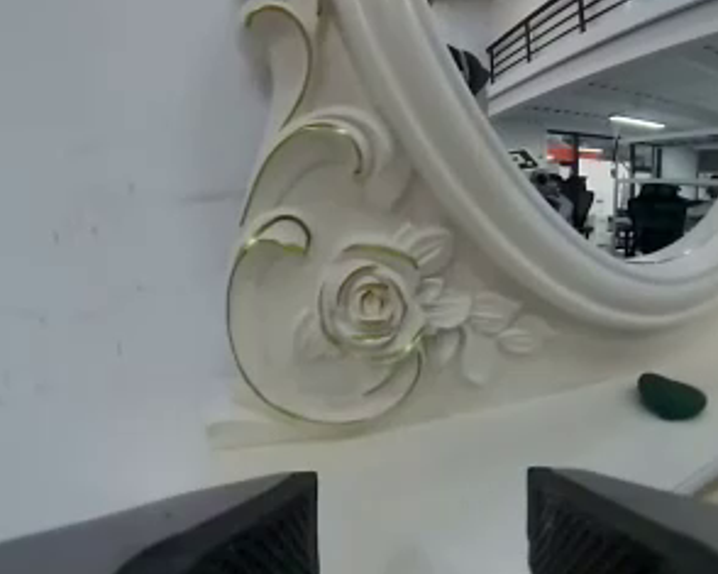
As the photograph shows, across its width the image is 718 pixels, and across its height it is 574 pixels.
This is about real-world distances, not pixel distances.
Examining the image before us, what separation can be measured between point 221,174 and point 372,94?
0.12 metres

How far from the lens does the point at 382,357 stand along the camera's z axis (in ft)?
0.71

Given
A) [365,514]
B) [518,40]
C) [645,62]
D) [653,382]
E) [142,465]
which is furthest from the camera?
[518,40]

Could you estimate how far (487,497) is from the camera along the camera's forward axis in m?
0.17

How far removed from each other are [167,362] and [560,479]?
0.897ft

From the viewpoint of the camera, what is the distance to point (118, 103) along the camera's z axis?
0.735 feet

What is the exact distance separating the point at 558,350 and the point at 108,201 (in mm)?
343

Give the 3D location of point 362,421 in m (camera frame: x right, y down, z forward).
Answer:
(0.001, 0.087, 0.233)

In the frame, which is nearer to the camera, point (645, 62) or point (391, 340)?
point (391, 340)

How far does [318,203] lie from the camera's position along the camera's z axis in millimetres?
204

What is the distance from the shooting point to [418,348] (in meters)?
0.23

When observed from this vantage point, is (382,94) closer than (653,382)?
Yes

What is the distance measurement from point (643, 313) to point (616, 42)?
190.70 inches

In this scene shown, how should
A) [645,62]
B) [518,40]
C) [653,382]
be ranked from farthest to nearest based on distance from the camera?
[518,40]
[645,62]
[653,382]

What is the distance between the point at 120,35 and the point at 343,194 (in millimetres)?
200

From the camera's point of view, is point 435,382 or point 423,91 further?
point 435,382

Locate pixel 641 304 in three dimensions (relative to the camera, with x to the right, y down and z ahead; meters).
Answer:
(0.211, 0.013, 0.228)

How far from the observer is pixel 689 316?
237 mm

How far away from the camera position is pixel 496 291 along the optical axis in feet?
0.75

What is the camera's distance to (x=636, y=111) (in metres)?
3.94

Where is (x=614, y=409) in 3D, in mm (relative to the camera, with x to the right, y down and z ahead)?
(185, 92, 223)

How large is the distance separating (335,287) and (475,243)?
0.288 feet

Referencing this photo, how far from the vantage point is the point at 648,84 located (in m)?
3.41
